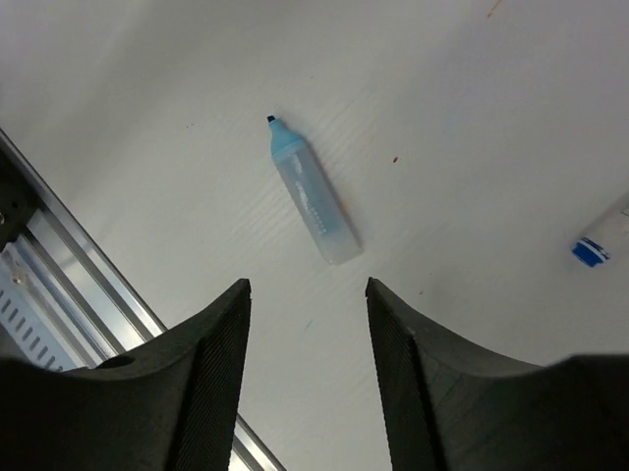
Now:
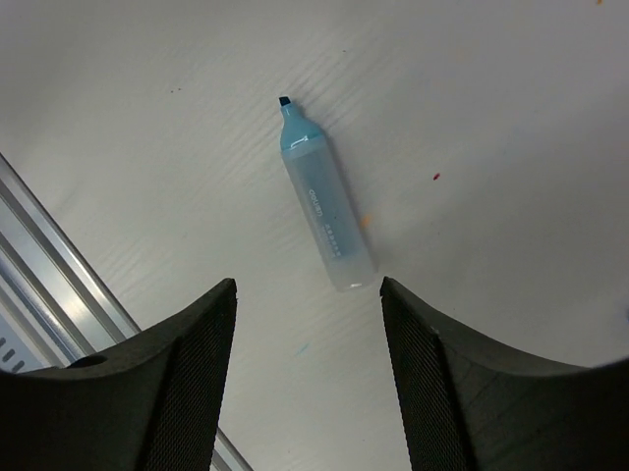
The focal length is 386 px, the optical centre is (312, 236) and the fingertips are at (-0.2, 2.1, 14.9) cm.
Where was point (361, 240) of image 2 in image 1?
[342, 219]
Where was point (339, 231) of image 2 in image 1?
[323, 211]
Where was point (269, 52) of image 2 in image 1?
[256, 86]
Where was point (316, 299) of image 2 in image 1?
[313, 276]
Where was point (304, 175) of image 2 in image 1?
[290, 171]
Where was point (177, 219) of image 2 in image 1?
[195, 227]
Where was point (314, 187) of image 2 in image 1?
[299, 179]
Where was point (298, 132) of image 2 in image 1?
[283, 140]
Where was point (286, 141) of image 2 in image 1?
[275, 149]
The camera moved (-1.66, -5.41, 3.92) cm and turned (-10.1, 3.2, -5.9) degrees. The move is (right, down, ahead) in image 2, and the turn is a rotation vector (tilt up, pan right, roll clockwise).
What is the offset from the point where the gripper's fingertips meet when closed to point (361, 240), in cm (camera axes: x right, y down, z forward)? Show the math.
Same point in image 1: (342, 219)
Lens distortion: small
With the camera's turn undone = (342, 219) rotated by (10.1, -3.2, 5.9) degrees = (326, 152)
Parallax in y = 152 − 240 = -88 px
Pixels from centre = 152 − 236 = -84 px
Depth = (focal length × move down − pixels from centre × move ahead) / parallax = (386 × (-5.41) − (-84) × 3.92) / (-88) = (-2088.26 − (-329.28)) / (-88) = -1758.98 / (-88) = 20.0 cm
Right of the camera = (x − centre x) × depth / focal length = (361 − 312) × 20.0 / 386 = 2.5 cm
Down from the camera = (y − centre y) × depth / focal length = (240 − 236) × 20.0 / 386 = 0.2 cm
From the fingertips = (right, down, depth) − fingertips = (2.5, 0.2, 20.0) − (-0.2, 2.1, 14.9) = (2.7, -1.9, 5.1) cm
Between the fingers? no
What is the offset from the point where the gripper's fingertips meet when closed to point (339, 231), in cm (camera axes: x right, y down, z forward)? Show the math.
Same point in image 1: (323, 211)
Lens distortion: small
With the camera's turn undone = (323, 211) rotated by (10.1, -3.2, 5.9) degrees = (308, 141)
Parallax in y = 141 − 231 = -90 px
Pixels from centre = 141 − 236 = -95 px
Depth = (focal length × move down − pixels from centre × move ahead) / parallax = (386 × (-5.41) − (-95) × 3.92) / (-90) = (-2088.26 − (-372.4)) / (-90) = -1715.86 / (-90) = 19.1 cm
Right of the camera = (x − centre x) × depth / focal length = (339 − 312) × 19.1 / 386 = 1.3 cm
Down from the camera = (y − centre y) × depth / focal length = (231 − 236) × 19.1 / 386 = -0.2 cm
From the fingertips = (right, down, depth) − fingertips = (1.3, -0.2, 19.1) − (-0.2, 2.1, 14.9) = (1.5, -2.3, 4.2) cm
Between the fingers? no
